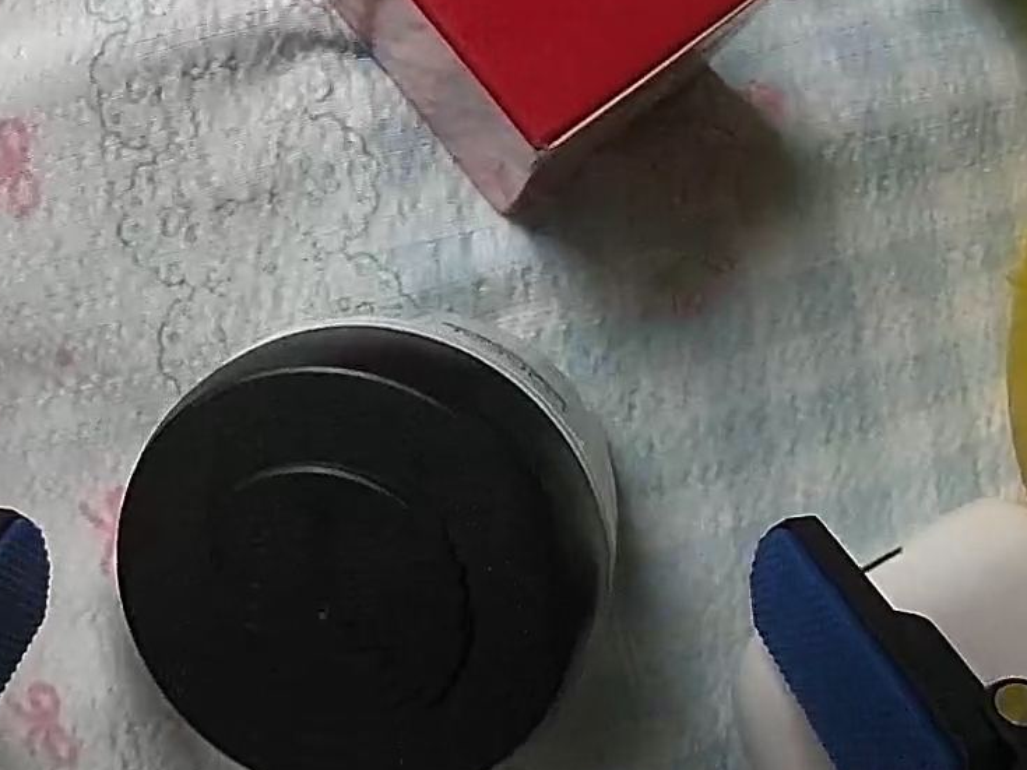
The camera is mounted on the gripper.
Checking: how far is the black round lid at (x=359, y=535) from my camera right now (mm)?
100 mm, roughly.
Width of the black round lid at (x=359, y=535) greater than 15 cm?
No
